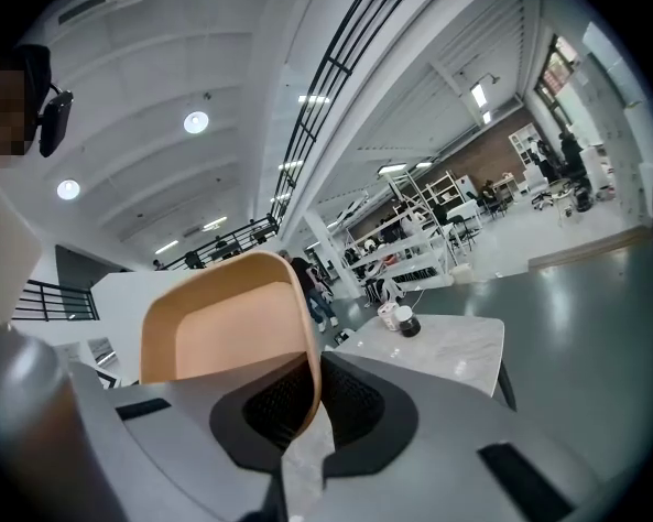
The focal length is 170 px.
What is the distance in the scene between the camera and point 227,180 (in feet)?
16.163

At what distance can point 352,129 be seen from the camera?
180.2cm

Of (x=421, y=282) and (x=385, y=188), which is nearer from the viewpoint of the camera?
(x=385, y=188)

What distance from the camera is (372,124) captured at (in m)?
1.773

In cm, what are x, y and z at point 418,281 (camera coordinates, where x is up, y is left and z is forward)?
(-34.1, -161.6, 269.8)

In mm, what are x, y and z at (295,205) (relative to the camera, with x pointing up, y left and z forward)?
(1273, 694, 3673)

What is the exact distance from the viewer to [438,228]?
85.59 inches

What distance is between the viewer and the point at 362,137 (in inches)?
77.36

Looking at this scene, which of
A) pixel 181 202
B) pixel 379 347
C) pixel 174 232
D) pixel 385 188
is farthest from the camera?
pixel 174 232

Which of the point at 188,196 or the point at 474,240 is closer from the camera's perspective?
the point at 474,240

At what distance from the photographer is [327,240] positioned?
353.8cm

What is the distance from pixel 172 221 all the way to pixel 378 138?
21.737 feet

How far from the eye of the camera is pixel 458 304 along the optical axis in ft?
4.994

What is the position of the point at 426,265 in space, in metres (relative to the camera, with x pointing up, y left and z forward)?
(-0.058, -1.421, 2.177)

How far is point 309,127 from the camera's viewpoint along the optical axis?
250.2 cm

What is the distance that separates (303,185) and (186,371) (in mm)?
3322

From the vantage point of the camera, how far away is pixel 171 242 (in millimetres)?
4818

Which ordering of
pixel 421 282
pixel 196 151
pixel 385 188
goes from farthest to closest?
pixel 196 151 > pixel 421 282 > pixel 385 188

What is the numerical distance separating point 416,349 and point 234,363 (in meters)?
0.551

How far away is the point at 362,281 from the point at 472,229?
3090 mm

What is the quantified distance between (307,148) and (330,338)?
3455 millimetres

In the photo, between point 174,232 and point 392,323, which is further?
point 174,232

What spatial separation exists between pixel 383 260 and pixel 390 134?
2.409 meters
